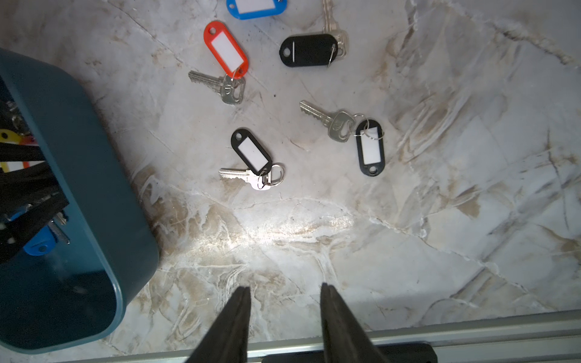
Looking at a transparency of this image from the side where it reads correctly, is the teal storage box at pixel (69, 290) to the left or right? left
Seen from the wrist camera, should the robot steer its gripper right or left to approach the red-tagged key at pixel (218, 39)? left
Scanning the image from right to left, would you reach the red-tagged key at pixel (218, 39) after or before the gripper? after
